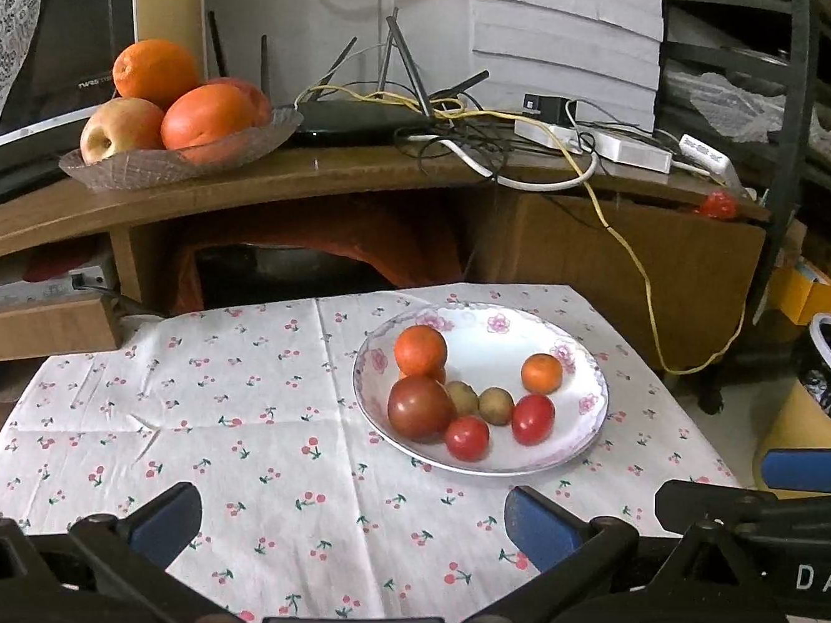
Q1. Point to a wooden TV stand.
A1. (349, 178)

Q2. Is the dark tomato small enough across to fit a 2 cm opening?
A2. No.

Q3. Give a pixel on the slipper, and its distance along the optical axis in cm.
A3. I don't see a slipper.

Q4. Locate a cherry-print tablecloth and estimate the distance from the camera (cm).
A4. (225, 420), 33.6 cm

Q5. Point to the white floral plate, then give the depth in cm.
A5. (587, 384), 31.1 cm

